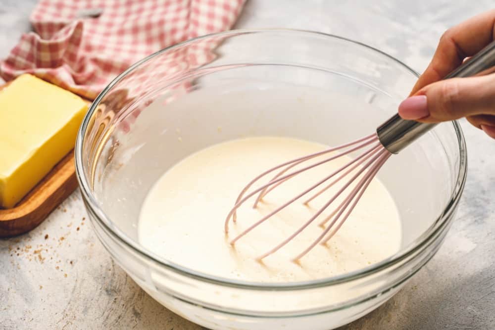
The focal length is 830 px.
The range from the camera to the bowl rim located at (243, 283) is eighteen inches.
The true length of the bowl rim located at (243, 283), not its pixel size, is nine inches.
